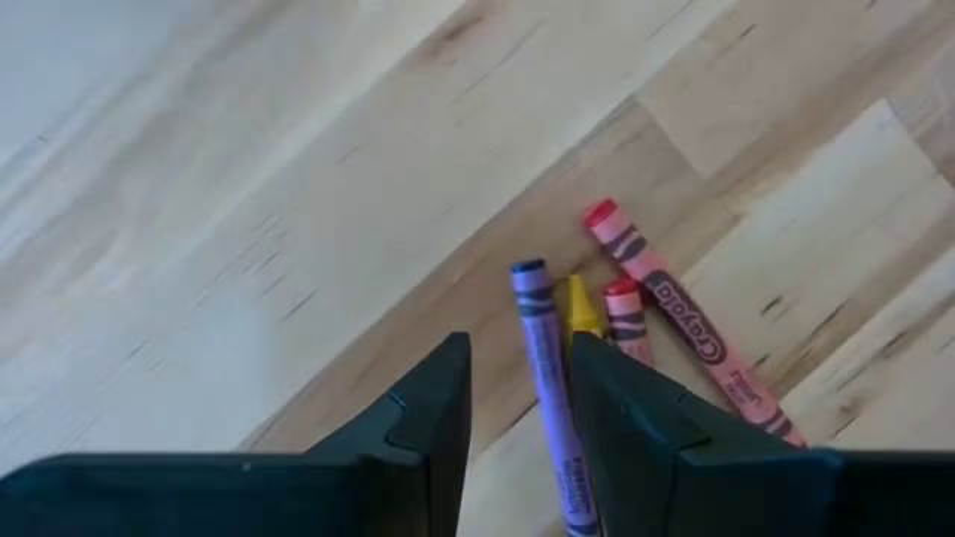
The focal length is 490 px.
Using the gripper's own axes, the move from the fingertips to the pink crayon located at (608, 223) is 2.1 centimeters right, 2.6 centimeters up and 1.8 centimeters forward.
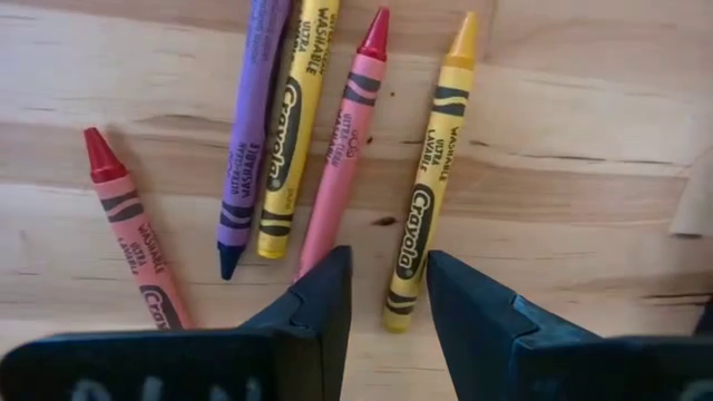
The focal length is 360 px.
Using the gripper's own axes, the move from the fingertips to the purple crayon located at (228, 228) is 4.6 centimeters left, 1.5 centimeters up and 0.9 centimeters back.
